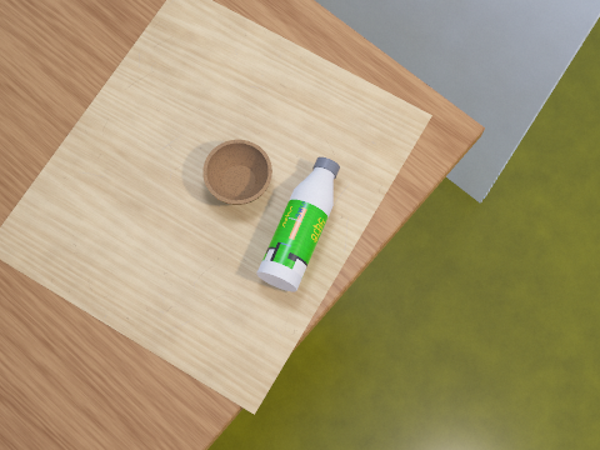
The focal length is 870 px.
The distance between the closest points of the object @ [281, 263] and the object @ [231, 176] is 29 millimetres.
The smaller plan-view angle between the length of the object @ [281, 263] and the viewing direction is 20 deg.
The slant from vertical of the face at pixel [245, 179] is 90 deg.
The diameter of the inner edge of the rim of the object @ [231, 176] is 73 millimetres.
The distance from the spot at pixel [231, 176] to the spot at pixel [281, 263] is 143 millimetres.
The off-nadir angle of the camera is 18 deg.
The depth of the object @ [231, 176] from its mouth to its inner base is 30 millimetres.
